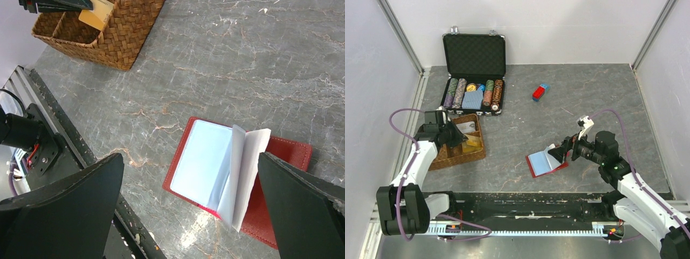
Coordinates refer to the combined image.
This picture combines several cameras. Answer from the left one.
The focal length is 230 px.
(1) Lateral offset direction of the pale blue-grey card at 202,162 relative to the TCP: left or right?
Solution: Right.
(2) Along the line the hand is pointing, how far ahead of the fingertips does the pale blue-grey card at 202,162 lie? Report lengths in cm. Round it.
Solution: 7 centimeters.
